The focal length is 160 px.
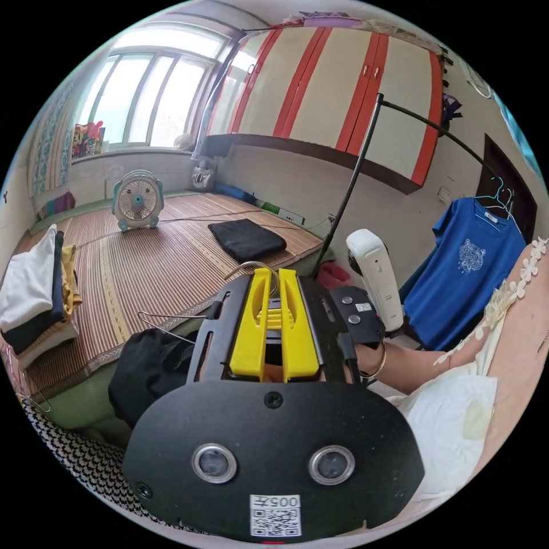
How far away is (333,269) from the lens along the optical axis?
1.711 m

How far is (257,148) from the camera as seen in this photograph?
5.743ft

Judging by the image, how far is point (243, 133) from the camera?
1149mm

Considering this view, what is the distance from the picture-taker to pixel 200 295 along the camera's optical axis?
1.929 ft

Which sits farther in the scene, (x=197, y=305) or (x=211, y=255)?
(x=211, y=255)

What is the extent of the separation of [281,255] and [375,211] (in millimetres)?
1169

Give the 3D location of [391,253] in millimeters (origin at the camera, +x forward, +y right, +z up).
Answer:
(1425, 1208, 256)

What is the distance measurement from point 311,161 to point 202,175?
1.458m

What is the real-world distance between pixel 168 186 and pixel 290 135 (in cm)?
174.1

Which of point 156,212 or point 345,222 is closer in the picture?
point 156,212

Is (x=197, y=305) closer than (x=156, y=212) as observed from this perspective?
Yes

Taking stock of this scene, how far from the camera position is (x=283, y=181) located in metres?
1.780

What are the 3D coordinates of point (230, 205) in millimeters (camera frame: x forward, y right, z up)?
(1626, -498, 788)

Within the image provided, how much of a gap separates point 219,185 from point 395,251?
240.0cm

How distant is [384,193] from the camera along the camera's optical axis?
126.5 cm

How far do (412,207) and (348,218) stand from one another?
69.5 centimetres

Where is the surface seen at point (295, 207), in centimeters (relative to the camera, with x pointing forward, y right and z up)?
(183.8, 23.2, 84.2)

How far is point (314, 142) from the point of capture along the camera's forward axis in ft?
3.098

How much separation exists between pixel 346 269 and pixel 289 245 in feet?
2.881

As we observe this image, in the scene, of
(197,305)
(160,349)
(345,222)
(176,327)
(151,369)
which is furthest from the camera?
(345,222)

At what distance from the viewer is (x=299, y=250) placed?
1.158 m

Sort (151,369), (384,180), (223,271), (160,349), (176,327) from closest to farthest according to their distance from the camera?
(151,369) → (160,349) → (176,327) → (223,271) → (384,180)

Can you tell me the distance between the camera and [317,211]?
1.713 meters
